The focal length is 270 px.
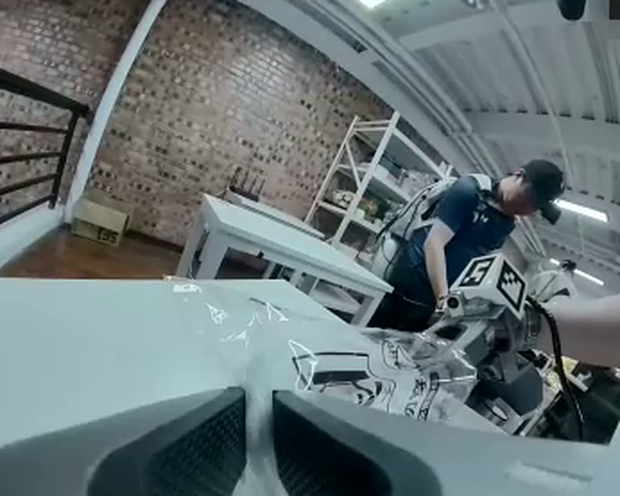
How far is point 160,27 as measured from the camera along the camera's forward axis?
5.595 feet

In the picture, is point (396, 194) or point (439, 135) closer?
point (396, 194)

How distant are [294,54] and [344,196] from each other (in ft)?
4.845

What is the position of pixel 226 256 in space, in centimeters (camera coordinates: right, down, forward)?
(-84.6, 8.9, 267.1)

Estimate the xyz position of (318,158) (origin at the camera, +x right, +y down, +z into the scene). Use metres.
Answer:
(0.098, -0.940, 2.805)

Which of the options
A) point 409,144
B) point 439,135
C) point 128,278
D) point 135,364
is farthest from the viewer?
point 439,135

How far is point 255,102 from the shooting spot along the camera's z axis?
2322 mm

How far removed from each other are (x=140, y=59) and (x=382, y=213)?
9.077 ft

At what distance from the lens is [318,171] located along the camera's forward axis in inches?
112.19

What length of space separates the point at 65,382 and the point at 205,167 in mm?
2478

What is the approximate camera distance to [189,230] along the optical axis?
241.3cm

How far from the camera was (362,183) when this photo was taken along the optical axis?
2.389m

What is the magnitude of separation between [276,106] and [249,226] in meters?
1.959

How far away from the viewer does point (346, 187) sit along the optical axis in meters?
3.033

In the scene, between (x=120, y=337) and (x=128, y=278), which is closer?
(x=120, y=337)

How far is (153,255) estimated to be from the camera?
205.7cm

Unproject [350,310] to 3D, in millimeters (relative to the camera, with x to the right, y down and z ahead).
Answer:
(444, 674, 2912)

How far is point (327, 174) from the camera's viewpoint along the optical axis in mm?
2878

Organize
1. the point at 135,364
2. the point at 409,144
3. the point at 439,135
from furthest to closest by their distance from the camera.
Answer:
the point at 439,135, the point at 409,144, the point at 135,364

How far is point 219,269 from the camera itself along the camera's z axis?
239.7 cm

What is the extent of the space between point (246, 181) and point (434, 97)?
7.313 feet

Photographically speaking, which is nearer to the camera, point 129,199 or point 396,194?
point 129,199

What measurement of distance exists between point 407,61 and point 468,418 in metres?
2.907
